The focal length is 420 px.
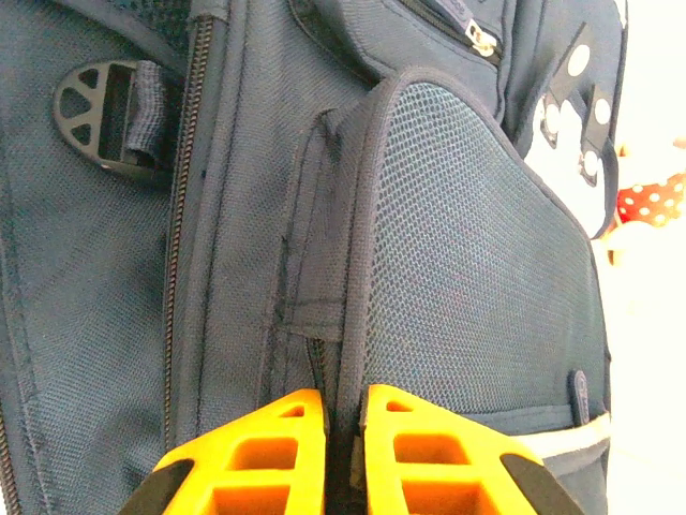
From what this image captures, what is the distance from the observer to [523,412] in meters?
0.161

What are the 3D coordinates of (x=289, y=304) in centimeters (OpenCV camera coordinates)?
(-1.3, 1.3, 11.2)

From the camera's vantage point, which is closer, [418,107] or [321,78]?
[418,107]

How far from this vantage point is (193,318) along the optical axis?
0.393 feet

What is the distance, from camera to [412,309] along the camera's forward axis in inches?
4.10

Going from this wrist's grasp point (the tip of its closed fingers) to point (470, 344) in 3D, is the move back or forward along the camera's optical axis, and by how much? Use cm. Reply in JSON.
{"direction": "forward", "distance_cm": 3.3}

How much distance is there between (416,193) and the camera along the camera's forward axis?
10.5 cm

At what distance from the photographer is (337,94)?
0.143 metres

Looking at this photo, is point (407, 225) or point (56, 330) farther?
point (56, 330)

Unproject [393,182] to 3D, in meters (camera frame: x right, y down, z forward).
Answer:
(0.013, -0.017, 0.098)

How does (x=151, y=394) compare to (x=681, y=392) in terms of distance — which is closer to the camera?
(x=151, y=394)

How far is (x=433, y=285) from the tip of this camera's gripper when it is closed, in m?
0.040

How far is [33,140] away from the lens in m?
0.127

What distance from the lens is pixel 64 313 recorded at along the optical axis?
13.1 centimetres

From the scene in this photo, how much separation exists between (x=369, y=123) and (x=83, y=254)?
10.3 centimetres

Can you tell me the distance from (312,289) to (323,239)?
0.040 ft

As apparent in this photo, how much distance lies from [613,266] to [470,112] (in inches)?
21.61

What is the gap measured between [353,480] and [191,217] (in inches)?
3.21

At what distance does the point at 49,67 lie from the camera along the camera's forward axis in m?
0.125

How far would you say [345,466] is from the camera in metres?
0.080

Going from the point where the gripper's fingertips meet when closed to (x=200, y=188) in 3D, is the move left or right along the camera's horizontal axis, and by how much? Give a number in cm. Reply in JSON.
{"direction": "left", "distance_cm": 4.0}

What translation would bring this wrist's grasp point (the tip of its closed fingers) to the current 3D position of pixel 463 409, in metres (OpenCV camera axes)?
(0.036, 0.011, 0.029)

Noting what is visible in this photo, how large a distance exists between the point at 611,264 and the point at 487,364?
532 millimetres

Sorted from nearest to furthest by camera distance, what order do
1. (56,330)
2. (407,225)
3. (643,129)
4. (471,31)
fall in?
(407,225)
(56,330)
(471,31)
(643,129)

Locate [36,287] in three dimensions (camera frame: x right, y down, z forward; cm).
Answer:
(-9.5, 1.0, 13.0)

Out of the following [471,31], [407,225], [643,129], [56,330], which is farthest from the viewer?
[643,129]

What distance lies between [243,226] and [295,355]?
1.58 inches
